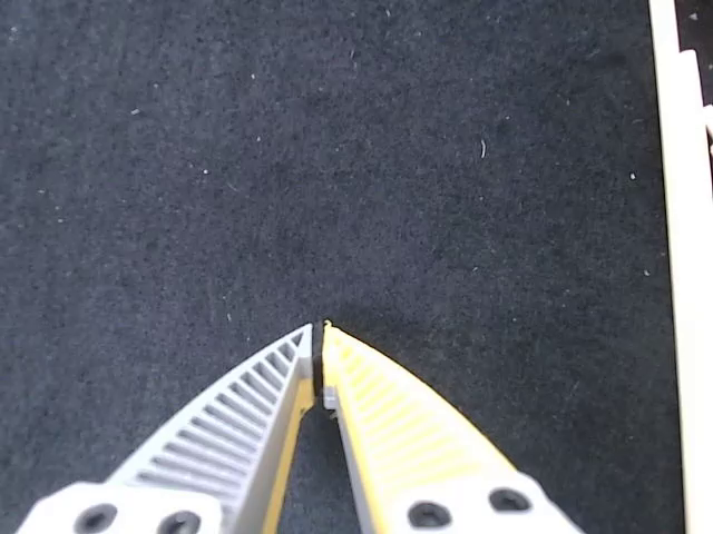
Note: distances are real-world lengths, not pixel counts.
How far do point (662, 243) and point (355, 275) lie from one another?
0.281ft

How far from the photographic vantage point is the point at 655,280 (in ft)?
0.456

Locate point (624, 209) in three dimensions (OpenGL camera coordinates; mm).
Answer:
(75, 16, -141)

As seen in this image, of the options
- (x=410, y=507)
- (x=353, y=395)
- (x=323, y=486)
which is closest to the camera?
(x=410, y=507)

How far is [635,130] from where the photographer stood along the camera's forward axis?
14.4 cm

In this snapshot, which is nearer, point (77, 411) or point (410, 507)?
point (410, 507)

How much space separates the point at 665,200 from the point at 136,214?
14.6 centimetres

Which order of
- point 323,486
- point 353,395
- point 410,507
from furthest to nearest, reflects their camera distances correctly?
point 323,486
point 353,395
point 410,507

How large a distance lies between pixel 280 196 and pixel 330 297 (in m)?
0.031

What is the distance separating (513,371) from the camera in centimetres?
13.5

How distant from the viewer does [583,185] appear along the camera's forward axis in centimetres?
14.1

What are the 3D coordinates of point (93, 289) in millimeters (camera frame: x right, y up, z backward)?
(-69, -6, -133)

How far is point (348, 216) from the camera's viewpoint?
13.8cm

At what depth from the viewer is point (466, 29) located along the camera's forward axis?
14.6cm

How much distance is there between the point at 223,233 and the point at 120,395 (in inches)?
1.96

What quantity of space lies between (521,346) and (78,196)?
126mm

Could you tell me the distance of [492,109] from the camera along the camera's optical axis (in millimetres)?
143

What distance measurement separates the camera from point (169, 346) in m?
0.133

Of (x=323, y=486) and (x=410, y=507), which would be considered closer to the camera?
(x=410, y=507)

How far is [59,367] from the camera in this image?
13.1 cm

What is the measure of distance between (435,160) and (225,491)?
9.9 cm

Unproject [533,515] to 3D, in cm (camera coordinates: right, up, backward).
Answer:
(2.5, -3.5, -7.1)
